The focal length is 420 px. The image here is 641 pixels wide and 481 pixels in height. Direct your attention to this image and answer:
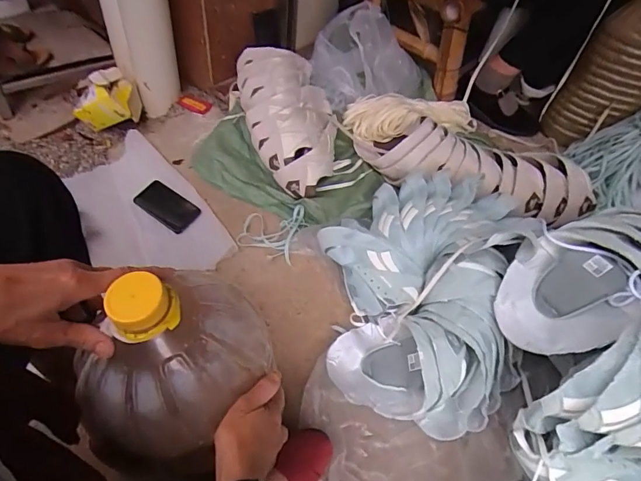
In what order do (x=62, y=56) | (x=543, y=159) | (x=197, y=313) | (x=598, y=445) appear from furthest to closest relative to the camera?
(x=62, y=56) > (x=543, y=159) > (x=598, y=445) > (x=197, y=313)

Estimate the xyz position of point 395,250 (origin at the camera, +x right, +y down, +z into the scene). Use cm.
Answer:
(12.3, 1.6, 69.0)

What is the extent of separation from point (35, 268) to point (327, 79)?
2.867ft

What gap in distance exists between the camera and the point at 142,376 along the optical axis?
37.8 cm

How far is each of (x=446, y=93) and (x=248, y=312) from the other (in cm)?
82.5

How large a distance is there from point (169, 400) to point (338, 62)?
94.0cm

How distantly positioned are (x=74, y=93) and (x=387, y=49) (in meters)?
0.804

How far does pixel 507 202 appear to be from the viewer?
0.722m

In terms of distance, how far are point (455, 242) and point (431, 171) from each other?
176mm

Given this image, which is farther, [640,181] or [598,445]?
[640,181]

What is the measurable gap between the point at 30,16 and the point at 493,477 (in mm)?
1593

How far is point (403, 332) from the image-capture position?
2.307 feet

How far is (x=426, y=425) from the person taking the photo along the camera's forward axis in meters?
0.655

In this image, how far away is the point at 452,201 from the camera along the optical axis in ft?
2.429

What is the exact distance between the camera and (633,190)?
878 millimetres

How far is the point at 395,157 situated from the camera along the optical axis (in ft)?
2.816

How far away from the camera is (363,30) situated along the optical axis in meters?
0.971

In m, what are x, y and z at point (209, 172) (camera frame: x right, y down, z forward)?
(-0.252, -0.154, 0.955)

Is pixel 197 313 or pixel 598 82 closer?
pixel 197 313

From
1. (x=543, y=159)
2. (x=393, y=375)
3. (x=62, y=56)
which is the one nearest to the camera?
(x=393, y=375)

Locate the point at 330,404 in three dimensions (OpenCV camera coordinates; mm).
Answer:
(16, 263, 676)

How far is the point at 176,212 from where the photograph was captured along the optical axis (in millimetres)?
911

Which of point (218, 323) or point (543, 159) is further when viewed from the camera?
point (543, 159)
